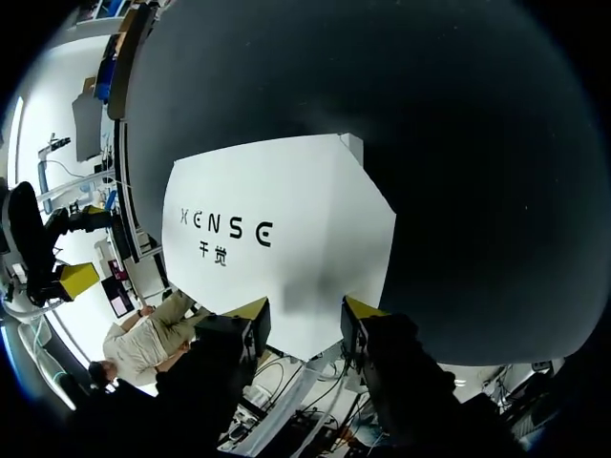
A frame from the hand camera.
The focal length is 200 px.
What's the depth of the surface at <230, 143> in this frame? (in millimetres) The camera is 188 mm from the surface at <230, 143>.
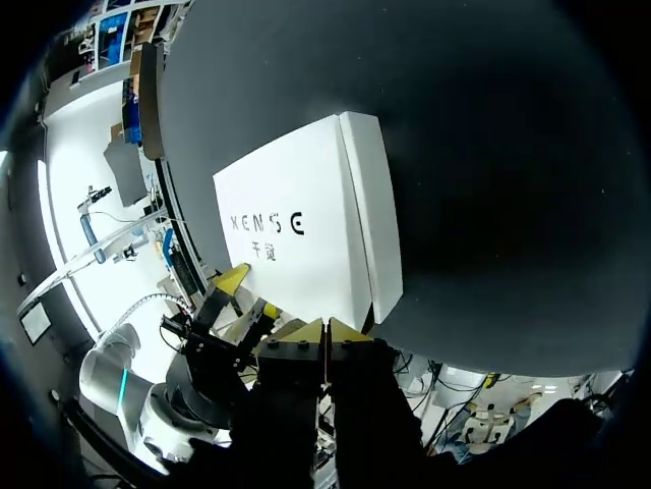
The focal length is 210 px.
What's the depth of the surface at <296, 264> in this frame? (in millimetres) The camera is 150 mm from the surface at <296, 264>.
